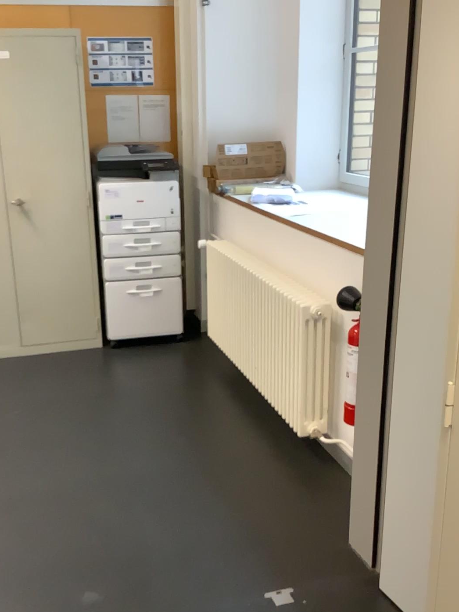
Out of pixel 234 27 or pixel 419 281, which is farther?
pixel 234 27

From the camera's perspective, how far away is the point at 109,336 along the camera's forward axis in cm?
445

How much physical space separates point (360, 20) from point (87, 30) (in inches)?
66.6

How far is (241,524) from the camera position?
2.60 m

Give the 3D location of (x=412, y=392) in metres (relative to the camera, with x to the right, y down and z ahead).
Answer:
(0.50, 0.24, 1.96)

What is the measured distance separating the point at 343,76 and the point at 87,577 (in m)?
3.29

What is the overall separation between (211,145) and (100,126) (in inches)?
29.6

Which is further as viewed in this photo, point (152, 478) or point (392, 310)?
point (152, 478)

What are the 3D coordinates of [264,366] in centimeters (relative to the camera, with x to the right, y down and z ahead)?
(17, 29, 340)

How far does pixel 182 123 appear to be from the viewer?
4643mm

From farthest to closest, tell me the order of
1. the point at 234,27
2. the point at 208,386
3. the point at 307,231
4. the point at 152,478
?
the point at 234,27 → the point at 208,386 → the point at 307,231 → the point at 152,478

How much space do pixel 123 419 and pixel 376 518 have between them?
1.57 metres

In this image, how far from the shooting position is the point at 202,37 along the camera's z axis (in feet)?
14.1

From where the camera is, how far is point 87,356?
4359 mm

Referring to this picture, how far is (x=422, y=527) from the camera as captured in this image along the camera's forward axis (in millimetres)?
1958

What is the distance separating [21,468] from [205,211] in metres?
2.21

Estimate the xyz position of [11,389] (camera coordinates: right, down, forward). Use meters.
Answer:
(-1.21, 0.46, 3.85)

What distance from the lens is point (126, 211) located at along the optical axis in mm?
4276

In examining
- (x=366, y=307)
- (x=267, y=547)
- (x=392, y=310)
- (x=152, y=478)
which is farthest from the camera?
(x=152, y=478)

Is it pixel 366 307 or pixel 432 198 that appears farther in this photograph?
pixel 366 307

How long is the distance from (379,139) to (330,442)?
1392 mm

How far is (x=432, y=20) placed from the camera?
5.76 ft

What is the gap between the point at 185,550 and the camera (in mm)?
2447
